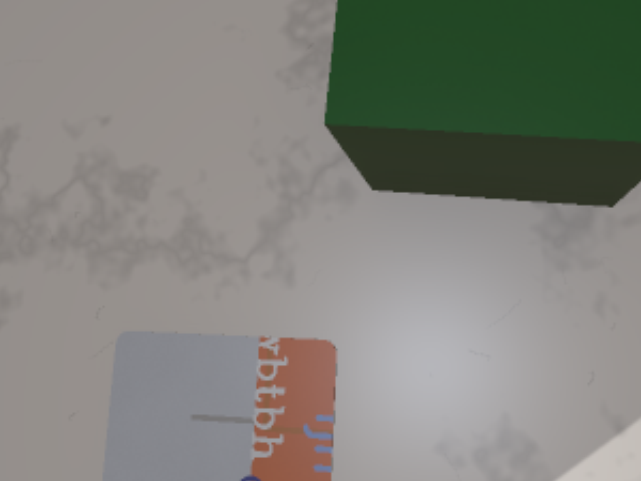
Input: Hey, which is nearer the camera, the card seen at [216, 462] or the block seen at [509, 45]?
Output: the block
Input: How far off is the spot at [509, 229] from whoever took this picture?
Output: around 0.179 metres
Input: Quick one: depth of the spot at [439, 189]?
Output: around 0.175 metres
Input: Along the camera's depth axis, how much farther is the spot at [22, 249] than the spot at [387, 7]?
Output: around 0.075 metres
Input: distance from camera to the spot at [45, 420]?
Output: around 0.195 metres
